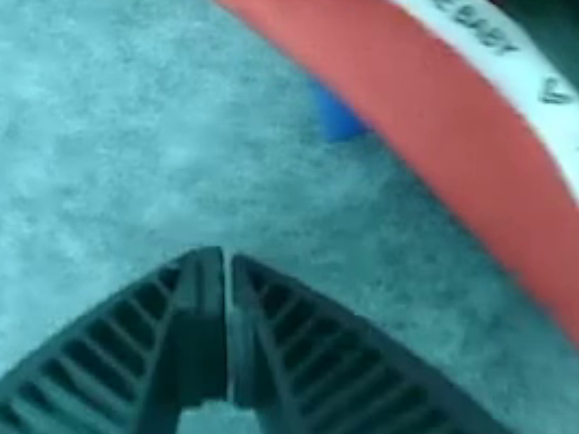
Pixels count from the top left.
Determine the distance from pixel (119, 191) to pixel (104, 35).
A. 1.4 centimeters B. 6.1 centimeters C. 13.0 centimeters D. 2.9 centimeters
D
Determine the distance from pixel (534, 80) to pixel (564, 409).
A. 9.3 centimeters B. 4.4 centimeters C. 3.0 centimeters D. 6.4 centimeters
D
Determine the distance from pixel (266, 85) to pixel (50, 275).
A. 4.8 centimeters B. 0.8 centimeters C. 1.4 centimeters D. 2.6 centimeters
A
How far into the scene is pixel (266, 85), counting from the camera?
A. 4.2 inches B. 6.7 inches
B
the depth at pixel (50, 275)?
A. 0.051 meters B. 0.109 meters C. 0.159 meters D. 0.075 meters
C
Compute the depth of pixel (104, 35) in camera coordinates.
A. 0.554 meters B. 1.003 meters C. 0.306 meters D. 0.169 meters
D
